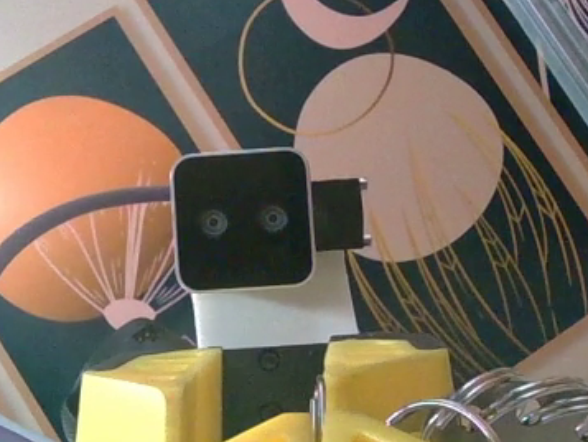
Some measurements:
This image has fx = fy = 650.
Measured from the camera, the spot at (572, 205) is 31 inches away.
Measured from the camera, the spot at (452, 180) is 31 inches away.
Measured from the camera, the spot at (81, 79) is 30 inches away.
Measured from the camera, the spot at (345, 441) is 3 inches away.
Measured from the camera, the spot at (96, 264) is 30 inches away.
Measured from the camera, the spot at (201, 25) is 31 inches away.
